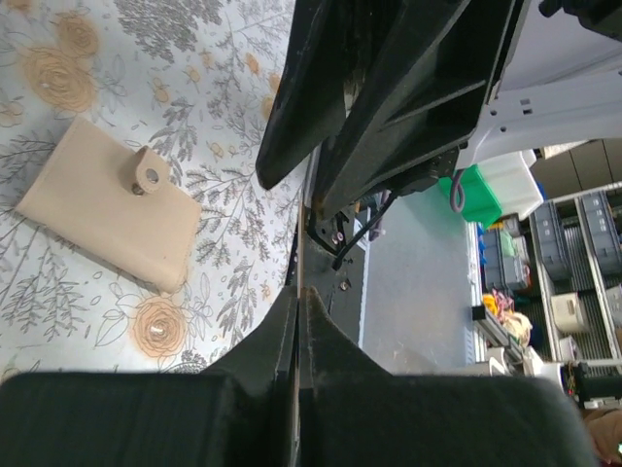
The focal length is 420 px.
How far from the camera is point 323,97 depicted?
15.3 cm

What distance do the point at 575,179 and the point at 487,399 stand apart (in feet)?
14.911

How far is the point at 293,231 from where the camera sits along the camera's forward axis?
422mm

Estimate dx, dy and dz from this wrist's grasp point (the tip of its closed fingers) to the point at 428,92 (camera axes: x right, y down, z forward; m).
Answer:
(0.047, -0.071, 0.003)

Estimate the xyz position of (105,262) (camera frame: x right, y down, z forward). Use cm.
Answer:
(-13.0, 1.8, 26.0)

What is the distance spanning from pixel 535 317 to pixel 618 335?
598 mm

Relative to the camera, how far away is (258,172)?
0.154 meters

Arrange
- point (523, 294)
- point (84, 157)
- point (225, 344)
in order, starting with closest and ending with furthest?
point (84, 157) < point (225, 344) < point (523, 294)

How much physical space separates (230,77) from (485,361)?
2.131 feet

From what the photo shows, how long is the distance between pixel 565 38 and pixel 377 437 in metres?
0.745

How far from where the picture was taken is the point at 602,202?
370.4cm

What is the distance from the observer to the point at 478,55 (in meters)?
0.153

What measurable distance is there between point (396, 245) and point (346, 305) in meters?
0.177

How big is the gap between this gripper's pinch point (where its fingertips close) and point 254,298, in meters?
0.214

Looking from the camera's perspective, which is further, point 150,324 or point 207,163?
point 207,163

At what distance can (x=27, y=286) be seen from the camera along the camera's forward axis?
0.221 m

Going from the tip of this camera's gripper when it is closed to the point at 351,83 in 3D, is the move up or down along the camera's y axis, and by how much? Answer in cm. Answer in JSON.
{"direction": "up", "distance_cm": 7.3}

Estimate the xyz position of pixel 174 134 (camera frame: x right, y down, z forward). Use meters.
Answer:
(-0.108, -0.078, 0.329)

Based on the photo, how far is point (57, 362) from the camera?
0.735 feet

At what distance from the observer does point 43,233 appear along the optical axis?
23.4 cm

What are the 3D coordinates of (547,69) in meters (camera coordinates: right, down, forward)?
(0.363, -0.252, 0.643)

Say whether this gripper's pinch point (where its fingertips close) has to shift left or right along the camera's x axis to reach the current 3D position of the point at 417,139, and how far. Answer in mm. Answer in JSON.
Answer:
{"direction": "right", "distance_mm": 47}

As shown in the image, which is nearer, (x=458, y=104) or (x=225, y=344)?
(x=458, y=104)

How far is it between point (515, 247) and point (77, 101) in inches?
168.13

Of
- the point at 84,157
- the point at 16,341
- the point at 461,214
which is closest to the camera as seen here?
the point at 16,341

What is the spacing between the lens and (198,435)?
0.097 feet
